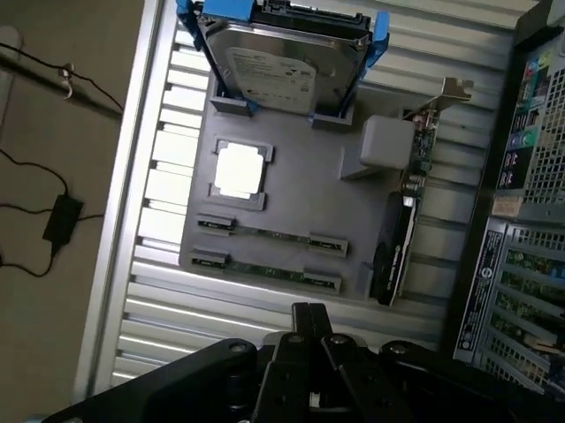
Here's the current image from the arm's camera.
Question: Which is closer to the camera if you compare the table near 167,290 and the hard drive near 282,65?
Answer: The hard drive

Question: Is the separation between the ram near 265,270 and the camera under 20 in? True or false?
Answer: True

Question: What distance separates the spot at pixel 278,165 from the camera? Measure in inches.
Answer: 13.4 in

